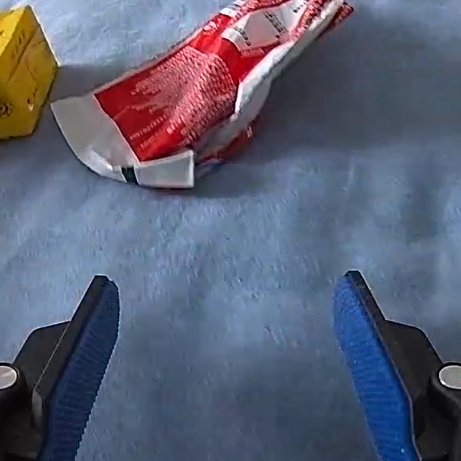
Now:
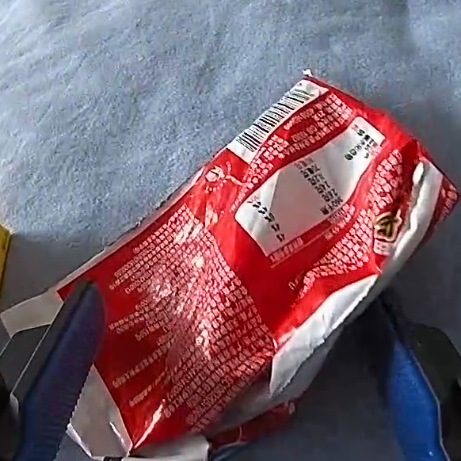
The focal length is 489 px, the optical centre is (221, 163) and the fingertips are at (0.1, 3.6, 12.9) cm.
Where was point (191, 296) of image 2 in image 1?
[188, 84]
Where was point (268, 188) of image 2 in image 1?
[243, 21]
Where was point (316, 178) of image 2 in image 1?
[273, 19]
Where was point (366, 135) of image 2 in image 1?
out of view
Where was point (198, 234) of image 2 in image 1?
[195, 56]
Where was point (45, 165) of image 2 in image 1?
[86, 29]
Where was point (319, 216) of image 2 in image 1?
[274, 38]
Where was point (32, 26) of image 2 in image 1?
out of view
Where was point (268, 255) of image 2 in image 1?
[240, 51]
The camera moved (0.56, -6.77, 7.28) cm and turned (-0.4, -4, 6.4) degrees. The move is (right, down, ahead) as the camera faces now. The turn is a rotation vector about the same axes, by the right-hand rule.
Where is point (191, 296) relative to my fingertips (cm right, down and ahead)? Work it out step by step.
In image 1: (188, 84)
Lens distortion: small
Corrected for the turn = (188, 84) rotated by (0.4, 4, -6.4) degrees = (213, 83)
Parallax in y = 83 - 296 = -213 px
Pixels from centre = 83 - 163 = -80 px
Depth = (focal length * move down - pixels from centre * move ahead) / parallax = (489 * (-6.77) - (-80) * 7.28) / (-213) = (-3310.53 - (-582.4)) / (-213) = -2728.13 / (-213) = 12.8 cm
Right of the camera = (x - centre x) * depth / focal length = (191 - 221) * 12.8 / 489 = -0.8 cm
Down from the camera = (y - centre y) * depth / focal length = (296 - 163) * 12.8 / 489 = 3.5 cm
Offset = (right, down, depth) - fingertips = (-0.8, 3.5, 12.8) - (0.1, 3.6, 12.9) = (-0.9, -0.1, -0.1) cm
Between the fingers? yes
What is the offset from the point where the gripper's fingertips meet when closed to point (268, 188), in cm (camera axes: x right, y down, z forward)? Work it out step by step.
In image 1: (243, 21)
Lens distortion: small
Corrected for the turn = (243, 21) rotated by (0.4, 4, -6.4) degrees = (261, 13)
Parallax in y = 13 - 188 = -175 px
Pixels from centre = 13 - 163 = -150 px
Depth = (focal length * move down - pixels from centre * move ahead) / parallax = (489 * (-6.77) - (-150) * 7.28) / (-175) = (-3310.53 - (-1092)) / (-175) = -2218.53 / (-175) = 12.7 cm
Right of the camera = (x - centre x) * depth / focal length = (268 - 221) * 12.7 / 489 = 1.2 cm
Down from the camera = (y - centre y) * depth / focal length = (188 - 163) * 12.7 / 489 = 0.6 cm
Offset = (right, down, depth) - fingertips = (1.2, 0.6, 12.7) - (0.1, 3.6, 12.9) = (1.1, -3.0, -0.2) cm
Between the fingers? no
